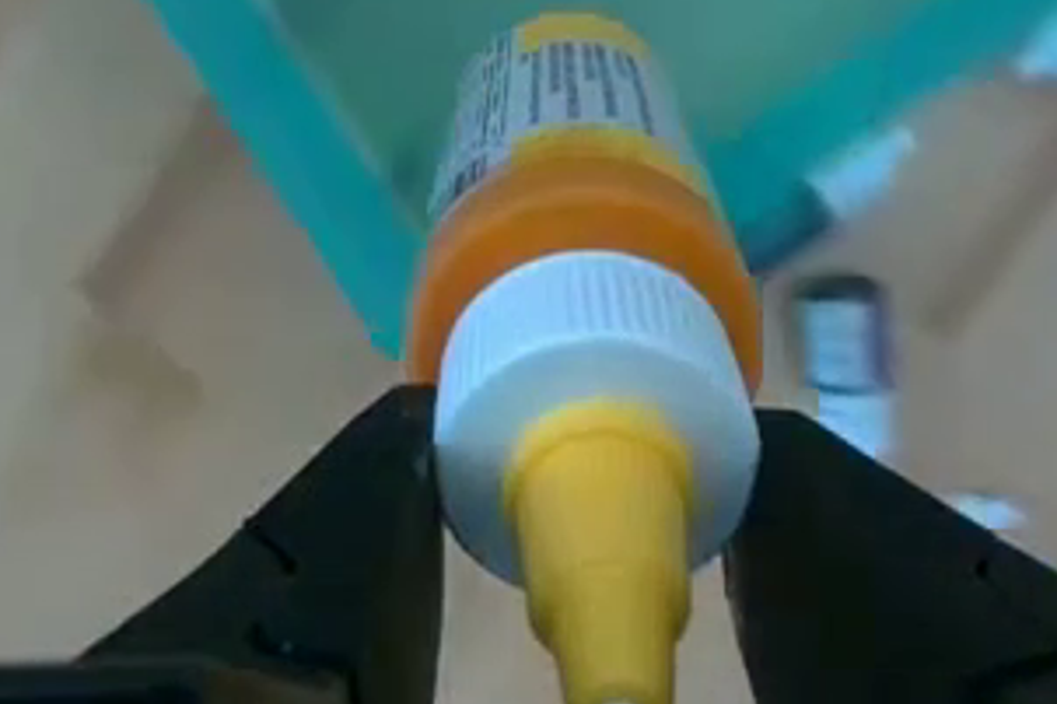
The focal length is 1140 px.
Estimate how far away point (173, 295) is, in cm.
27.0
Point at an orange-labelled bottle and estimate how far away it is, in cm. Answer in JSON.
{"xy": [589, 316], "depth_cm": 8.9}
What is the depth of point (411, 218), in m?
0.26
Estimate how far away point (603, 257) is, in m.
0.10
